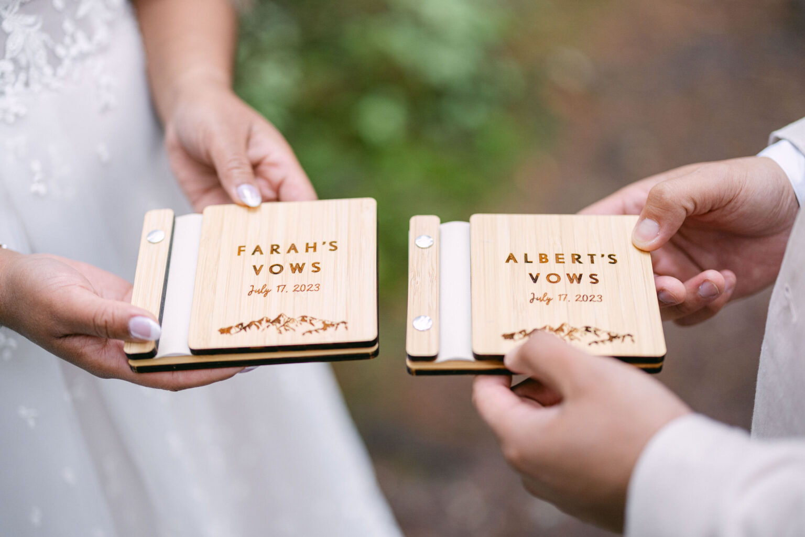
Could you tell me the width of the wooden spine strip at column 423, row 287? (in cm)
1.5 cm.

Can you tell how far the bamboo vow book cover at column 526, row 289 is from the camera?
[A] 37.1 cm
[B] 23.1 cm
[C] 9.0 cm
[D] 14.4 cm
A

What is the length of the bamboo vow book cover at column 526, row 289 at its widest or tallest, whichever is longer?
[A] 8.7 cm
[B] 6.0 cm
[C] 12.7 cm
C

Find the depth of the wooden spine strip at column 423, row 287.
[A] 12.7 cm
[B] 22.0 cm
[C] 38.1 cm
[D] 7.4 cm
C

